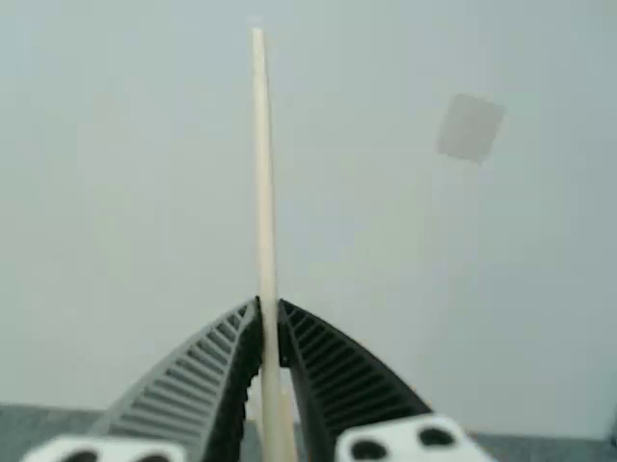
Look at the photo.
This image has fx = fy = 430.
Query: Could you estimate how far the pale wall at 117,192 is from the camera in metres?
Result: 0.414
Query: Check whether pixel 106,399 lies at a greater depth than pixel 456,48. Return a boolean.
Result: true
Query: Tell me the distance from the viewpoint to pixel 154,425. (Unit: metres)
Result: 0.077
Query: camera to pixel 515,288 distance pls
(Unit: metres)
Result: 0.487
